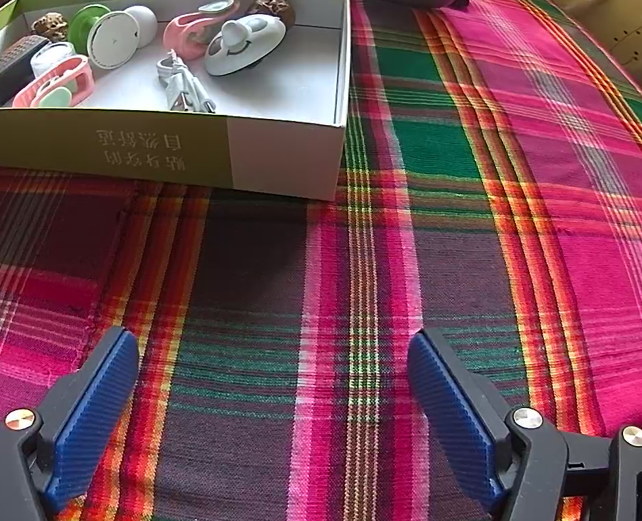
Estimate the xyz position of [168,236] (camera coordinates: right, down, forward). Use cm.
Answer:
(-5.4, -0.8, 14.1)

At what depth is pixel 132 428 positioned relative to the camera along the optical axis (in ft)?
0.342

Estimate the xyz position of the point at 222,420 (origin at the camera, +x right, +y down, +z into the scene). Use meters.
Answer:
(-0.027, 0.046, 0.110)

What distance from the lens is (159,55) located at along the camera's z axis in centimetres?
20.4

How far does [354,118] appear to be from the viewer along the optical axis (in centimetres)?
18.5

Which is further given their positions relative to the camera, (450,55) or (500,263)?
(450,55)

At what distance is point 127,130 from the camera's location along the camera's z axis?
0.128m

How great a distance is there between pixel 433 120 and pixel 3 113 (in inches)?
7.60

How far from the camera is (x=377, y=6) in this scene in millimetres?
266

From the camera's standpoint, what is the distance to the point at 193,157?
0.139m

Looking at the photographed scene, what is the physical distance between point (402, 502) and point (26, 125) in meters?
0.184

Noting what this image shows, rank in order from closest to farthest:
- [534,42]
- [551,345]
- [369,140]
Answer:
1. [551,345]
2. [369,140]
3. [534,42]

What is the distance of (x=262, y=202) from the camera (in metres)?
0.153

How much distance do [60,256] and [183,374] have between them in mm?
67

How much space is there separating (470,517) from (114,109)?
0.171 m

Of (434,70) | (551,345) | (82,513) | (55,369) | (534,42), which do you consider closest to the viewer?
(82,513)

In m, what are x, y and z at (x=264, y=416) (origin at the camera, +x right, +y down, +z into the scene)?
(-0.015, 0.044, 0.112)

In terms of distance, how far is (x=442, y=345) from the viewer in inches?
4.03

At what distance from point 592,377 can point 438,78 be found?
0.174 meters

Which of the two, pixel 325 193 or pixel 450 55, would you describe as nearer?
pixel 325 193

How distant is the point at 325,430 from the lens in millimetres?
111

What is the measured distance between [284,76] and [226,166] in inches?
3.27
